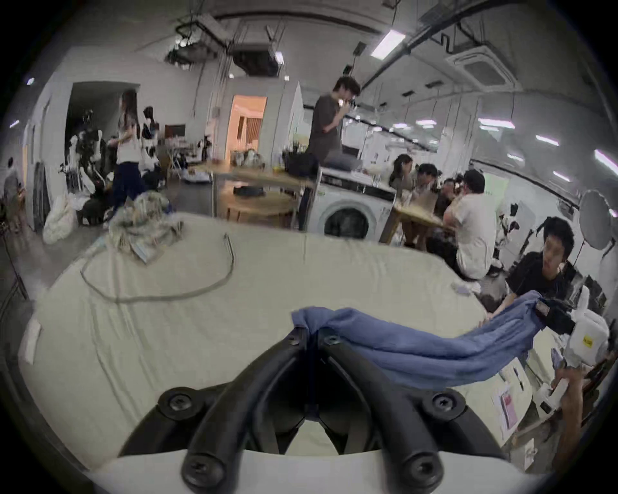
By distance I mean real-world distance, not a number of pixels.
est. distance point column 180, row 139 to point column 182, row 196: 2.7 meters.
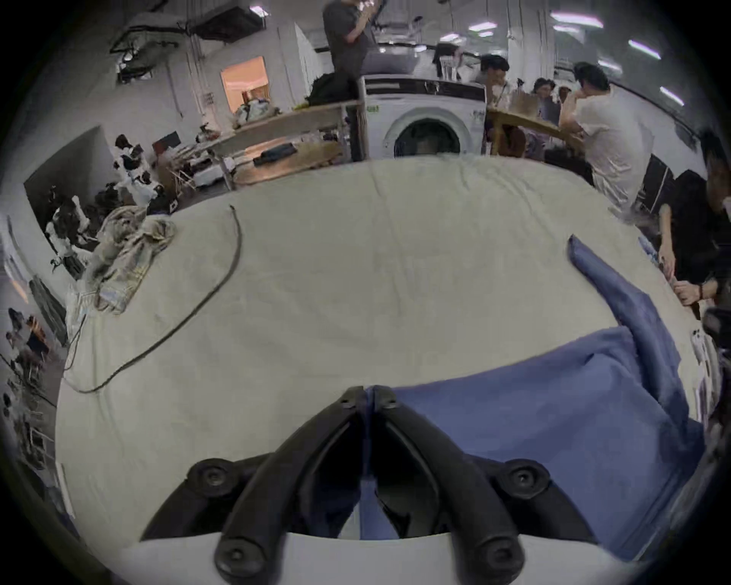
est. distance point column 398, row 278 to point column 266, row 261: 0.2 meters.
